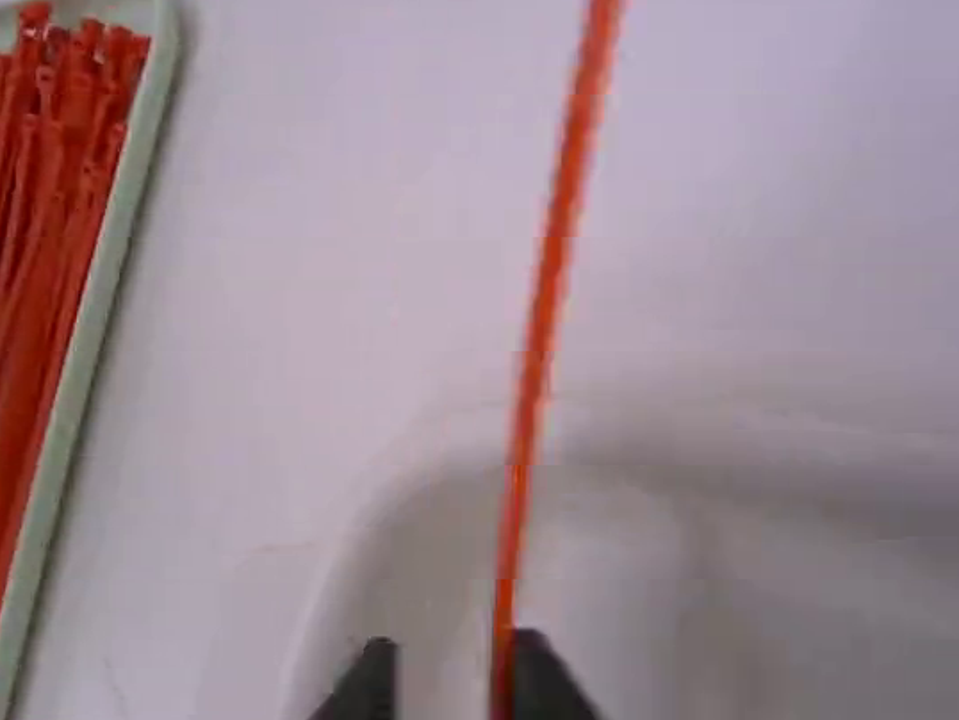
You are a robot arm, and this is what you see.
left/right + up/down from the gripper's centerline to the shallow white rounded-rectangle plastic dish at x=136, y=6
0.13 metres to the left, then 0.10 metres up.
Measured only along the gripper's pointing direction, how far away from the fingertips is the shallow white rounded-rectangle plastic dish at x=136, y=6?
Approx. 0.25 metres.
